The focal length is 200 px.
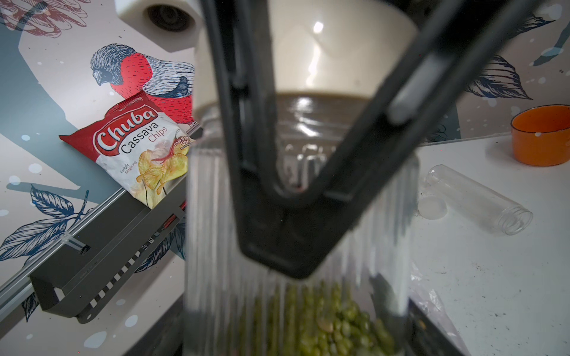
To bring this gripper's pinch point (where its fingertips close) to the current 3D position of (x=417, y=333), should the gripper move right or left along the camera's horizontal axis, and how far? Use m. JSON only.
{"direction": "right", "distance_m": 0.041}

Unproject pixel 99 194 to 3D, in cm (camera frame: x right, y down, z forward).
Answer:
(-40.9, 4.3, 44.4)

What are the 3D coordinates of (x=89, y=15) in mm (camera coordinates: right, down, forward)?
(-438, -333, 449)

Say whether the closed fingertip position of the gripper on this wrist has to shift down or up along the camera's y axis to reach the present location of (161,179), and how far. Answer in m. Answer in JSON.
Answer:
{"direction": "up", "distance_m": 0.039}

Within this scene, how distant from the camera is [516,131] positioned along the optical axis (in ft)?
1.357

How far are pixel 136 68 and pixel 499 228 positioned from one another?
0.862m

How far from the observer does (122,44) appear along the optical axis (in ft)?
1.601

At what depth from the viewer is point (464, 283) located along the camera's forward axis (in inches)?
13.99

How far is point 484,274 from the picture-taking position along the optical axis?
34.9cm

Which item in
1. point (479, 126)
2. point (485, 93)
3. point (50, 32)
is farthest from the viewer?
point (479, 126)

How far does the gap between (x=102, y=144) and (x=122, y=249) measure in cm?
20.8

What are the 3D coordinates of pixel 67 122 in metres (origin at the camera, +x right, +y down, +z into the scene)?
(-0.452, -0.100, 0.417)

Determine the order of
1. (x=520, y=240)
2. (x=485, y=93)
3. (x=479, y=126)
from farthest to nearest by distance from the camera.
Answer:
(x=479, y=126) → (x=485, y=93) → (x=520, y=240)

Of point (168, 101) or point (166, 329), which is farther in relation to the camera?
point (168, 101)

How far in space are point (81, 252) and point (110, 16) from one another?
500mm

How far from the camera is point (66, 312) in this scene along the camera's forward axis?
0.287 metres

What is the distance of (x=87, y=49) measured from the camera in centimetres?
44.5

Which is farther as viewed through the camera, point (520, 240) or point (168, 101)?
point (168, 101)

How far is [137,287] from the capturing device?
1.563ft

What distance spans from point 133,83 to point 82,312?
456mm

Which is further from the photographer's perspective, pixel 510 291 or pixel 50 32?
pixel 50 32

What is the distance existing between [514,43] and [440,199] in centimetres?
37.0

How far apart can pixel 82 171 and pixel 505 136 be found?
3.299 feet

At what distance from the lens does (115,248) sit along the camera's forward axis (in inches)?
12.76

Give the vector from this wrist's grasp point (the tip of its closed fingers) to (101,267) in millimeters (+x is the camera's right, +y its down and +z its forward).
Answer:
(-285, 87, 217)

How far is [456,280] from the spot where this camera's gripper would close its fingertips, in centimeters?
43.4

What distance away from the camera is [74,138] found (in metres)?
0.394
